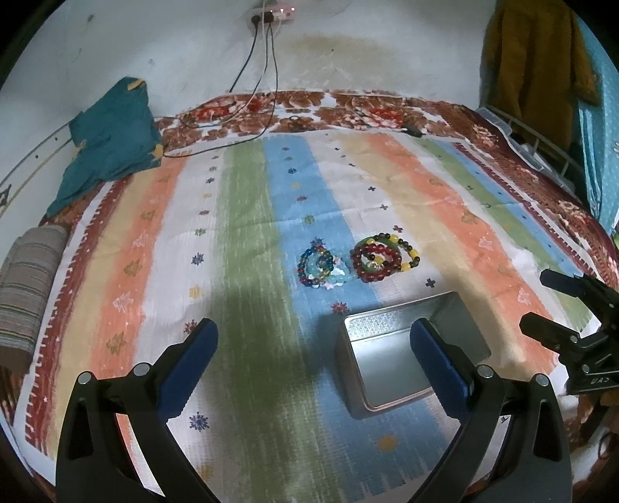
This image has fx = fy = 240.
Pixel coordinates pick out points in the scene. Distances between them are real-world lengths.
distance pixel column 134, row 240 and pixel column 238, row 133
Reply in plain English.
Straight line: 48.9 centimetres.

Work out how far pixel column 238, row 133 is from the camera's viewpoint. Reply in plain English.
66.5 centimetres.

nearer the camera? pixel column 205, row 195 or pixel column 396, row 343
Reply in plain English.
That's pixel column 396, row 343.

From this vantage point, how far off is pixel column 134, row 240? Reply in plain English.
The camera is 35.0 centimetres from pixel column 134, row 240.

Estimate how far from the lens pixel column 479, row 185 is. Reply in plain English.
54.8 centimetres from the camera.

In three-dimensional space, how far apart are pixel column 479, row 185 and pixel column 396, row 343? Reply in plain English.
Around 57.7 centimetres.

what depth is pixel column 333, row 127 at
Reply in plain English.
Close to 71.4 centimetres.

How far from the camera would you say pixel column 208, row 422 is? Reply in plain English.
Maybe 18.1 centimetres.

